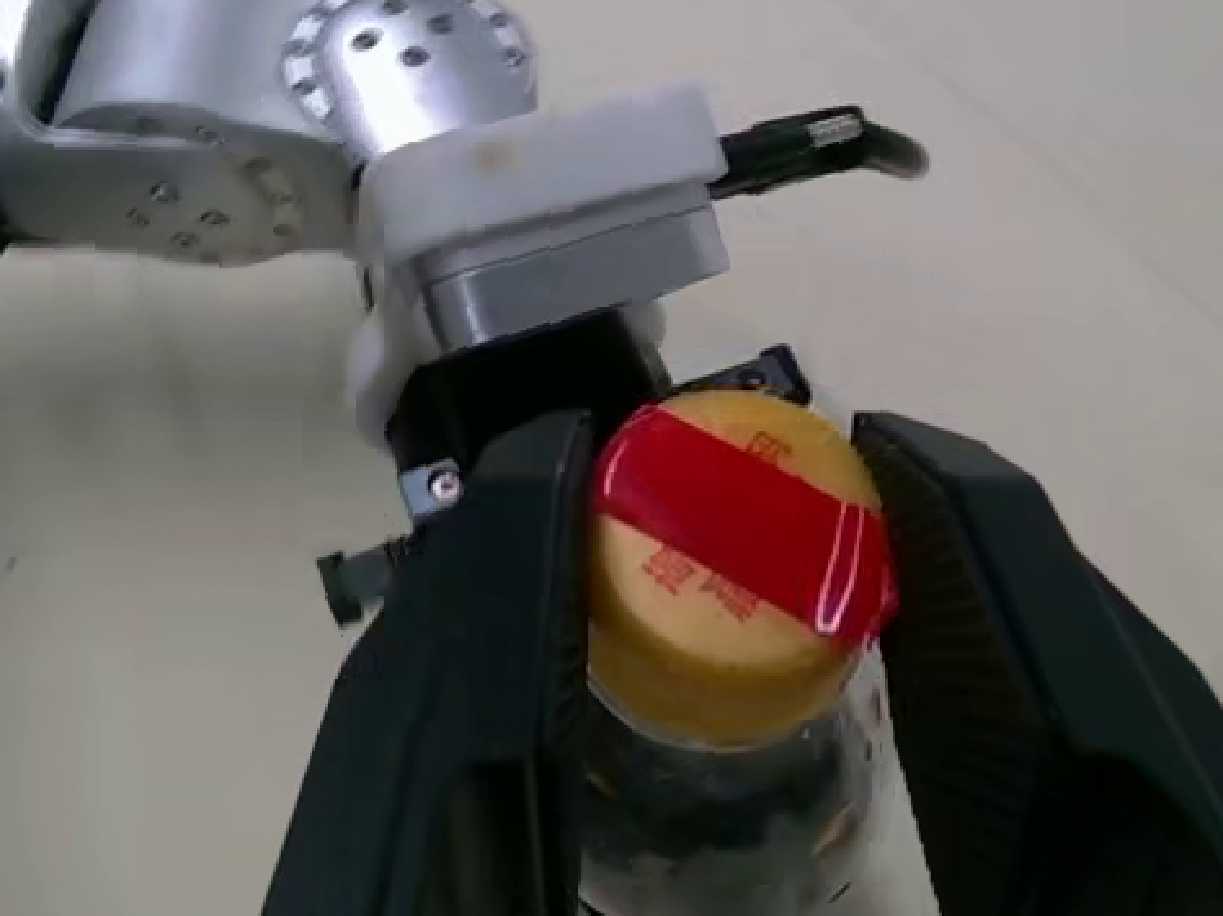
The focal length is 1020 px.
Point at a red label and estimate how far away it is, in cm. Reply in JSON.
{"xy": [783, 543], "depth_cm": 8.2}
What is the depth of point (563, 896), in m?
0.065
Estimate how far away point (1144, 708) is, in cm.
6.1
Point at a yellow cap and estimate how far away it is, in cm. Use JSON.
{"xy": [697, 656], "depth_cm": 7.8}
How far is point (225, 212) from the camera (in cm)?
22.4
